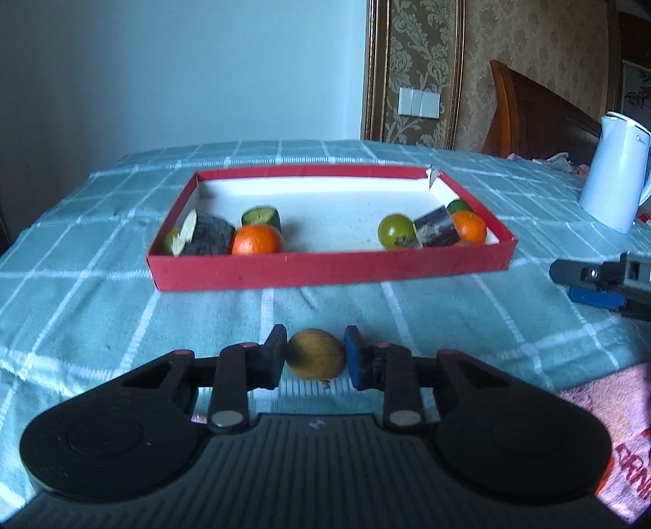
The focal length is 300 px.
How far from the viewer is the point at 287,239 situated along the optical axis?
0.278 m

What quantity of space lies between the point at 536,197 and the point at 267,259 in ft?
1.726

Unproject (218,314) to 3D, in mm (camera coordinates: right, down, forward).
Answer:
(-68, 38, 199)

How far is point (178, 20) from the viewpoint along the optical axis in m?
0.559

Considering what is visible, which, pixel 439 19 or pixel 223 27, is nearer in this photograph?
pixel 223 27

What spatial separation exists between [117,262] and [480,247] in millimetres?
325

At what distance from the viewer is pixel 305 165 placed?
364 mm

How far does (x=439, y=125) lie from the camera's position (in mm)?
941

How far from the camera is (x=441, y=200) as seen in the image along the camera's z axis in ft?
1.222

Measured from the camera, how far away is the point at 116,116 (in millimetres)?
635

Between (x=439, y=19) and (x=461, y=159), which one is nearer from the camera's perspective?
(x=461, y=159)

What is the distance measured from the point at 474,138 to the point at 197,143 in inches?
42.28

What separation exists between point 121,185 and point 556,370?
58.7cm

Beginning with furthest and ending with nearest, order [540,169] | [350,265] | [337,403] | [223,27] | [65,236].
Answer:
[540,169] > [223,27] > [65,236] > [350,265] > [337,403]

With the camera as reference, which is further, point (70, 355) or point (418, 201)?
point (418, 201)

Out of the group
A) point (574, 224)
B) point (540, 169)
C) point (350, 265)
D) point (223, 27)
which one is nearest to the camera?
point (350, 265)

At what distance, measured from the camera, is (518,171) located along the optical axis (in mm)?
618

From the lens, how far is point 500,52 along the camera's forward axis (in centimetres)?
91.1

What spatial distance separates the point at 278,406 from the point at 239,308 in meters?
0.082

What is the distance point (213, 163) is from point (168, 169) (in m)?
0.083

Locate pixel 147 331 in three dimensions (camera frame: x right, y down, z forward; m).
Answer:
(-0.116, 0.050, 0.180)

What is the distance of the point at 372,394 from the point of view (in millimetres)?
152

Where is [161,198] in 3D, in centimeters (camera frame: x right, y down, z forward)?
(-20.8, -8.1, 36.2)
